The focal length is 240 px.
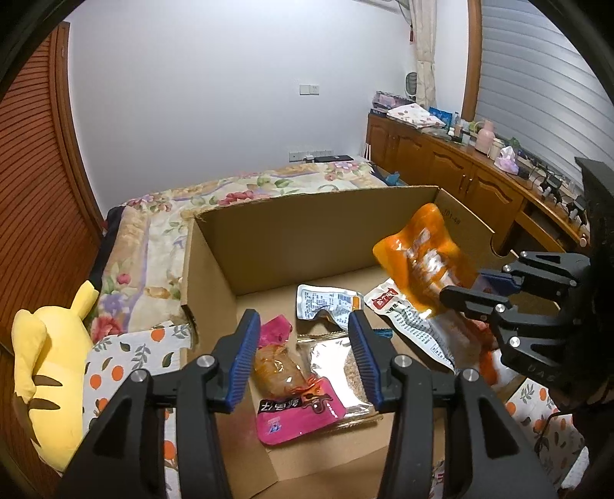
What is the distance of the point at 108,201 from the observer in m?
1.475

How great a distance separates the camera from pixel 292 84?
1.493 metres

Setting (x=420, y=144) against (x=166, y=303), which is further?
(x=420, y=144)

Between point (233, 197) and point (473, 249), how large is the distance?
3.262ft

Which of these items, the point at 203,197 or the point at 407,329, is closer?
the point at 407,329

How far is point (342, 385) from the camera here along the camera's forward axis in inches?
7.17

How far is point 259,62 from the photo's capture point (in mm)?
1294

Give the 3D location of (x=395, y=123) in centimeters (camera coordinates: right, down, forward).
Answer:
(71.9, -105.7, 158.5)

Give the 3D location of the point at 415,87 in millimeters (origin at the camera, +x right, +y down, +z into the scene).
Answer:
(1000, -1530, 1581)

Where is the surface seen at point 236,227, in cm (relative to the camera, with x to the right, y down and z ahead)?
(-6.8, -2.8, 22.7)

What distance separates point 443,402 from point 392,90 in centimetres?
245.2

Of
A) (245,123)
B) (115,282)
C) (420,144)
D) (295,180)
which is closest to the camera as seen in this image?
(115,282)

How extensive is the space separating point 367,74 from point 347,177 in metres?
1.269

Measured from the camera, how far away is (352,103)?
1748mm

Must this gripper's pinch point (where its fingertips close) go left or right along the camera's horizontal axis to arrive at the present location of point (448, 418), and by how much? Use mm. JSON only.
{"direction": "right", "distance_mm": 50}

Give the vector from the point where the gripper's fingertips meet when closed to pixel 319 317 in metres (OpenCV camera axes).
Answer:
(0.016, 0.035, 0.130)

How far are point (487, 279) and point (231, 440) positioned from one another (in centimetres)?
20.7

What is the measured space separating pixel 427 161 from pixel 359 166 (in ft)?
1.858

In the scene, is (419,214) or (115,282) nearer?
(419,214)

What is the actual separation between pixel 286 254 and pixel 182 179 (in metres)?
1.839

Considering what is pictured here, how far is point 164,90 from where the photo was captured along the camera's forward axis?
115.3cm

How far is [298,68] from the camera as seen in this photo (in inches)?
55.70

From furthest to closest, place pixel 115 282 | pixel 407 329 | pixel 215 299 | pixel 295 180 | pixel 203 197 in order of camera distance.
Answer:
pixel 295 180 → pixel 203 197 → pixel 115 282 → pixel 407 329 → pixel 215 299

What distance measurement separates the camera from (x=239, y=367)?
0.083m

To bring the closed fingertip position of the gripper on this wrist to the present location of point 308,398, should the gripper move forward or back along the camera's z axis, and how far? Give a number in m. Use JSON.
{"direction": "forward", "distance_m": 0.040}

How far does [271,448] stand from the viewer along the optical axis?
15.7 centimetres

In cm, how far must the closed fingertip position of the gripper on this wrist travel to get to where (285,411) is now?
10.3
